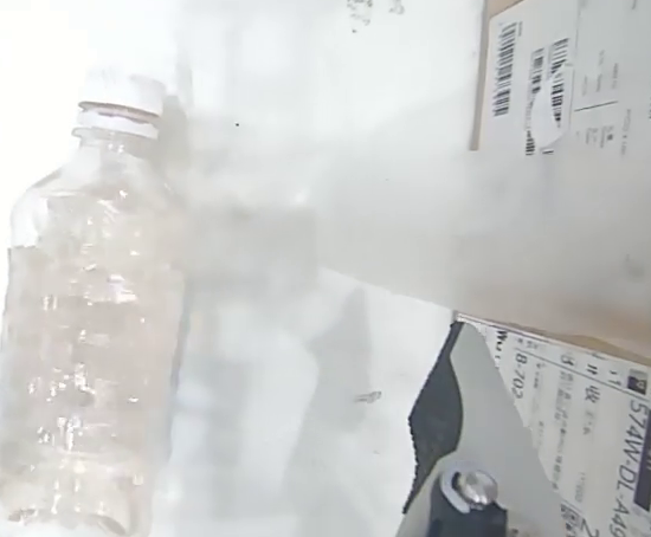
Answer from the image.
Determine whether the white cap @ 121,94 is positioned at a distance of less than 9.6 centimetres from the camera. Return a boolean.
false

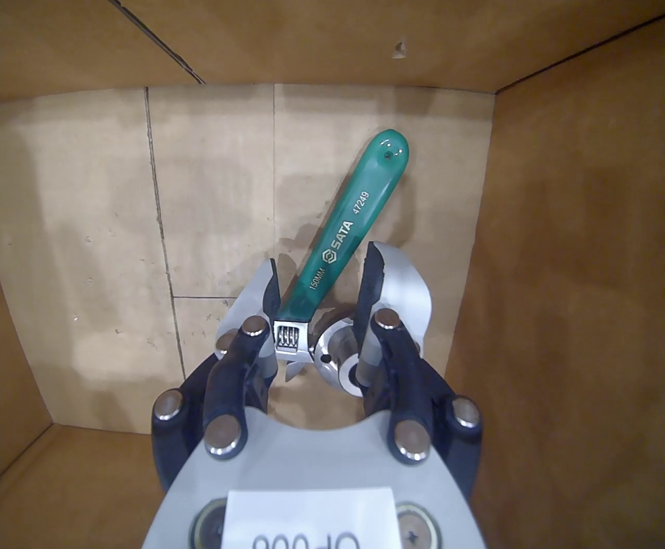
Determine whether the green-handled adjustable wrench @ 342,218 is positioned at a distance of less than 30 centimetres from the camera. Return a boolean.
true

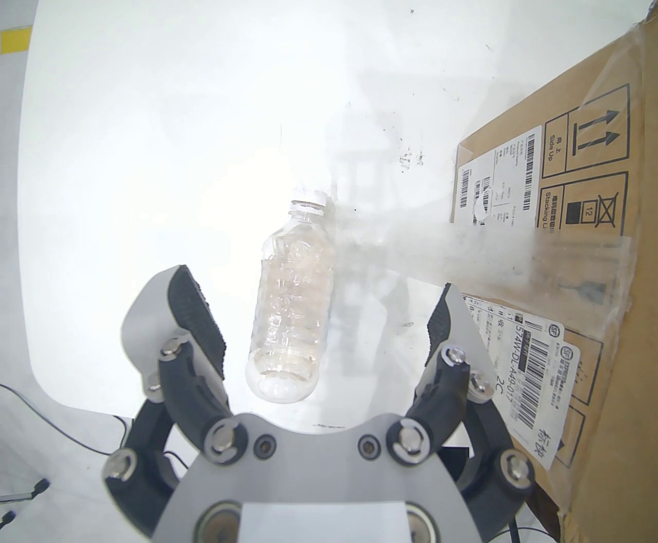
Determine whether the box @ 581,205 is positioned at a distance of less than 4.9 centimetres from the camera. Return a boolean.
false

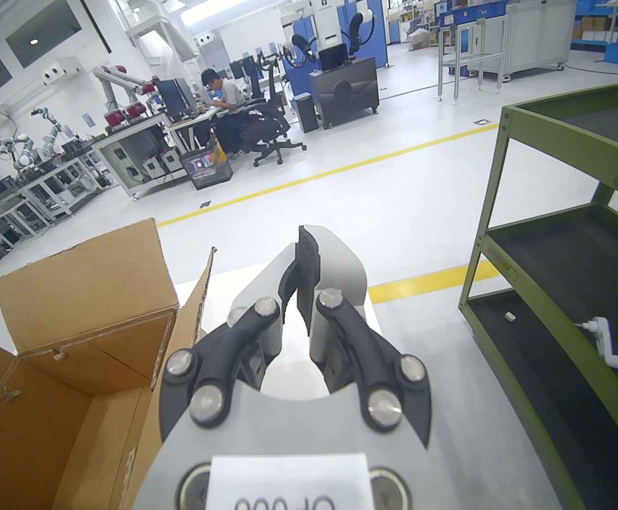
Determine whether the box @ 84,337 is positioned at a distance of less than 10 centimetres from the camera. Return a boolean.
false

